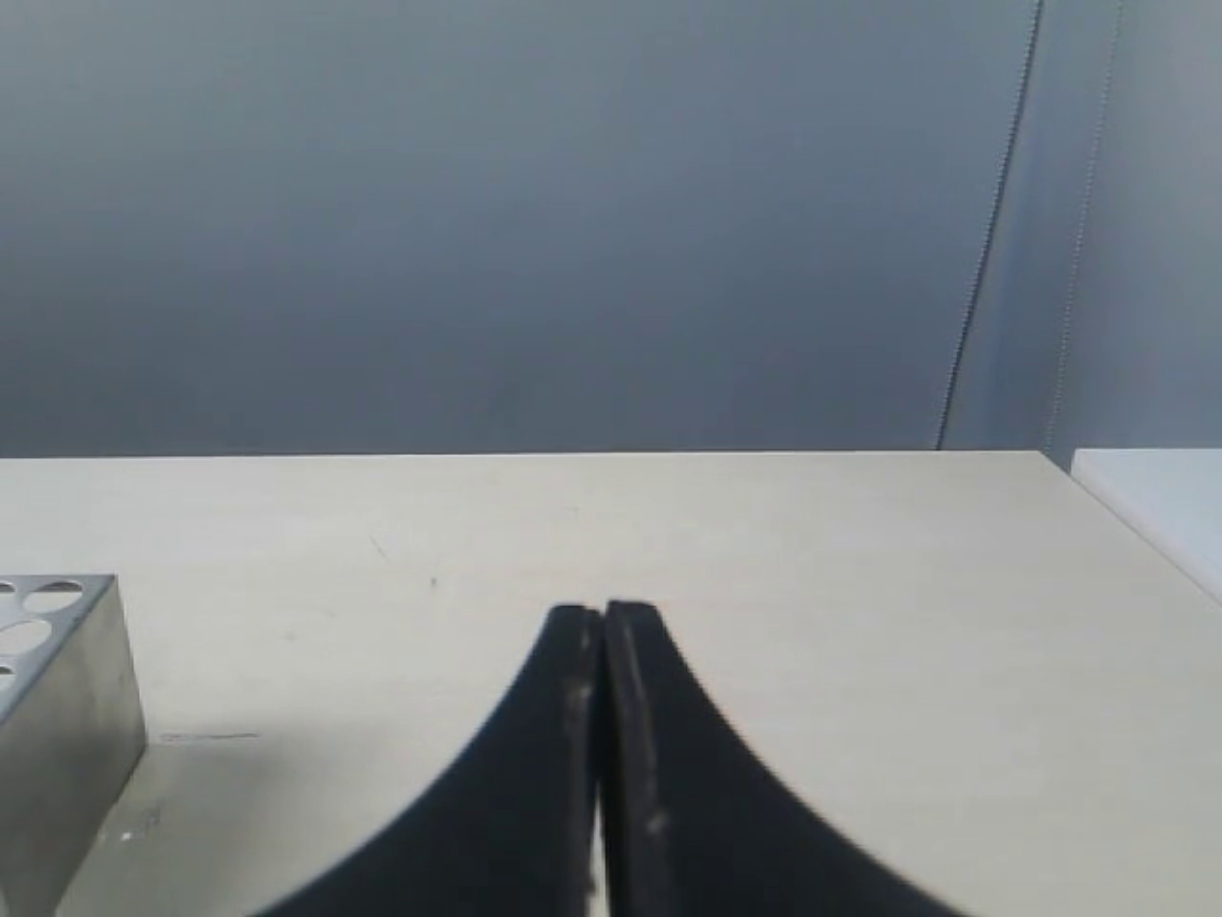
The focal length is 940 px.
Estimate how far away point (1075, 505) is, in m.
0.628
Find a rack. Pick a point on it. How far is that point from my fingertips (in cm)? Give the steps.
Where the fingertips would meet: at (604, 670), depth ≈ 12.0 cm
Rack: at (56, 746), depth ≈ 33.7 cm
Ahead = object depth - fingertip depth = 33.7 - 12.0 = 21.7 cm
Right of the fingertips ≈ -19.5 cm
Down from the fingertips ≈ 8.4 cm
Straight-line distance = sqrt(ahead^2 + right^2 + down^2) = sqrt(21.7^2 + (-19.5)^2 + 8.4^2) = 30.4 cm
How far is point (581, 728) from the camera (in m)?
0.086
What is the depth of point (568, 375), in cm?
87.6
